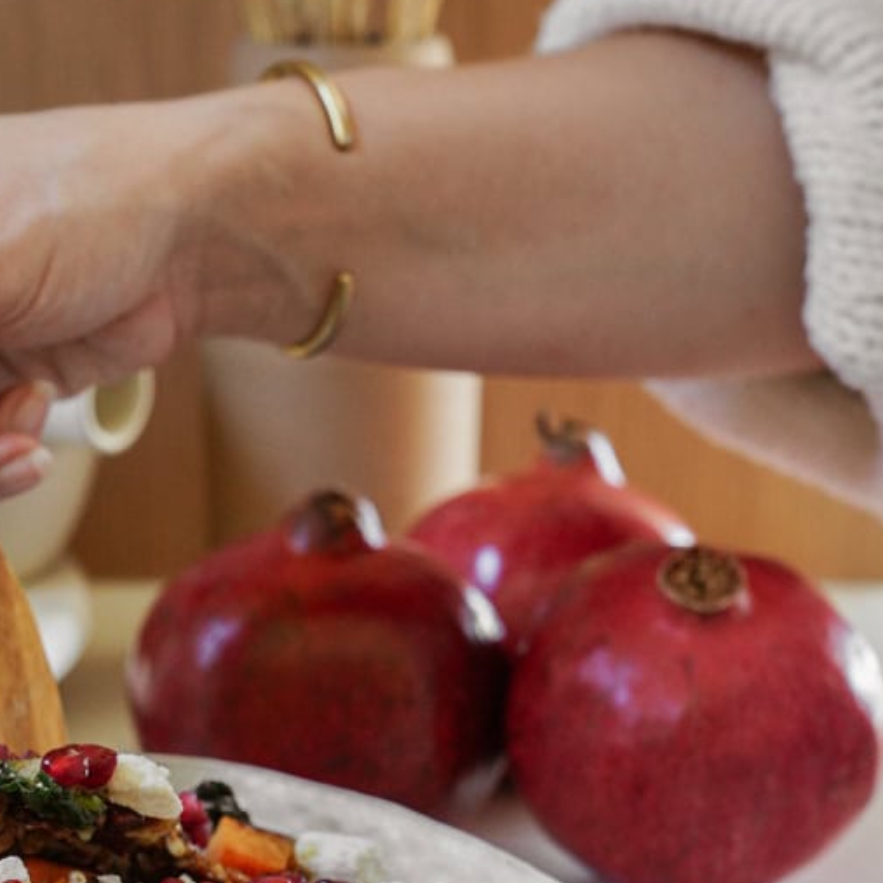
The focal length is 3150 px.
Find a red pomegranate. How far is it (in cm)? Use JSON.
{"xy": [695, 723], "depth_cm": 74.6}
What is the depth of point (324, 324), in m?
0.77
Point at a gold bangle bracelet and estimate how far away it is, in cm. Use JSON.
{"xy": [342, 147], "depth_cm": 73.9}
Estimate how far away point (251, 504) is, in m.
0.96
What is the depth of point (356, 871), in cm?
64.1
